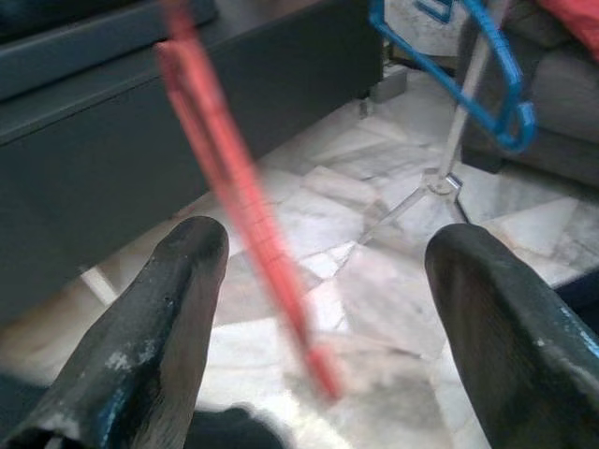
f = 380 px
From where the picture was taken, the surface at [349, 311] is about 34.0 inches away.
With the surface at [525, 323] set to zero depth, the surface at [402, 233] sits at 37.3 inches.
As for the surface at [135, 296] and the surface at [479, 200], the farther away is the surface at [479, 200].
From the look of it, the surface at [495, 48] is 12.9 inches from the camera.
In this image, the depth of the surface at [190, 389] is roughly 2.8 inches.
Straight-line distance, the surface at [349, 311] to the surface at [190, 389]: 32.2 inches.
A string stretched from the surface at [135, 296] to the surface at [495, 48] would measure 14.6 inches.
